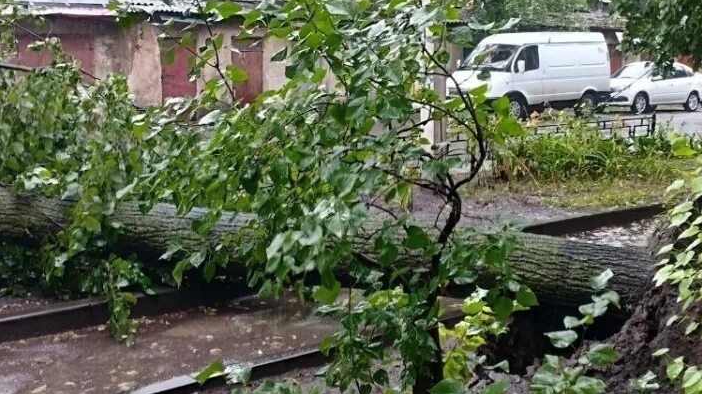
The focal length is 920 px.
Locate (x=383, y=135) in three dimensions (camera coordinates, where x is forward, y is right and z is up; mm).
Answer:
(2213, 79, 149)

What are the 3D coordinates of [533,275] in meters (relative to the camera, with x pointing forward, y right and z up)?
(4.70, 0.93, -0.40)

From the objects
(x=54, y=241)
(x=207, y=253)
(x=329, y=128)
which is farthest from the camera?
(x=54, y=241)

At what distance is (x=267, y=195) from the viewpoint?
2.31m

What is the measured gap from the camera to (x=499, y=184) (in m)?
11.2

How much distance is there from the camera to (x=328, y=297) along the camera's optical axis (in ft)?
7.37

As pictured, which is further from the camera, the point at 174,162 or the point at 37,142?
the point at 37,142

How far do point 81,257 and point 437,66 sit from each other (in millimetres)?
4562

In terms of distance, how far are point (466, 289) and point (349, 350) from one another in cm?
312

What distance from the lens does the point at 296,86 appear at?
7.64ft

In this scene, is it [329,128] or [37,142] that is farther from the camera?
[37,142]

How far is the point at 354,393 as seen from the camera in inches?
128

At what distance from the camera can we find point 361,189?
212 cm

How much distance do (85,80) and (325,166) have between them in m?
4.90

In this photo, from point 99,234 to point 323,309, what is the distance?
4124 millimetres

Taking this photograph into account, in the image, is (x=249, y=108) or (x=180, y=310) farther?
(x=180, y=310)

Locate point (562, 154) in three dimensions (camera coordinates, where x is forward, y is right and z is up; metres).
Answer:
(11.63, 2.69, 0.54)

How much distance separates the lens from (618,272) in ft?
15.1

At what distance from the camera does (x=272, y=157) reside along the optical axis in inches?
88.9

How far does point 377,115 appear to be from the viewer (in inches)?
83.1

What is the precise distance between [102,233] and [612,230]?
16.4 feet

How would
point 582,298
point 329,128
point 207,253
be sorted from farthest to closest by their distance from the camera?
point 582,298 → point 207,253 → point 329,128

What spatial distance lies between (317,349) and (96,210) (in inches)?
64.3
